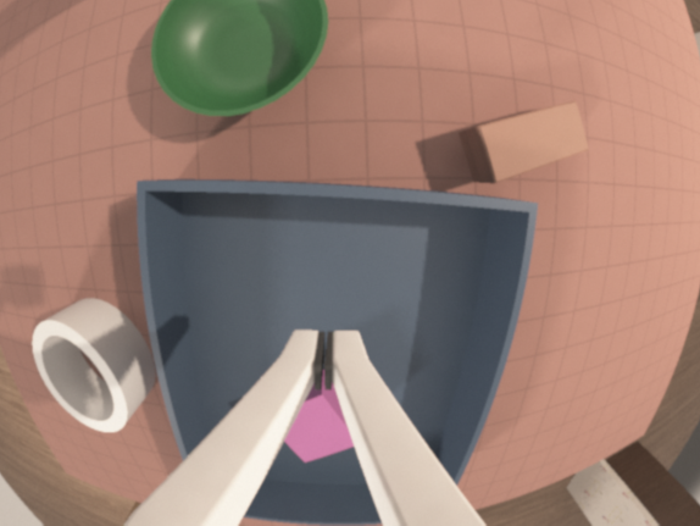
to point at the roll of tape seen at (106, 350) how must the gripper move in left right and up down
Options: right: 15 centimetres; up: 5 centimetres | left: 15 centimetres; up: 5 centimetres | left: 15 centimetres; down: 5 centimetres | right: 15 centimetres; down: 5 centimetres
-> left: 15 centimetres; down: 5 centimetres
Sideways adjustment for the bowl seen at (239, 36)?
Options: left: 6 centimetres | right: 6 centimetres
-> left: 6 centimetres
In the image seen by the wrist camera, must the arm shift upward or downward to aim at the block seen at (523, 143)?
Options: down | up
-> up
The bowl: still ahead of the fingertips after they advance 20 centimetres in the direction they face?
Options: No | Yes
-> No
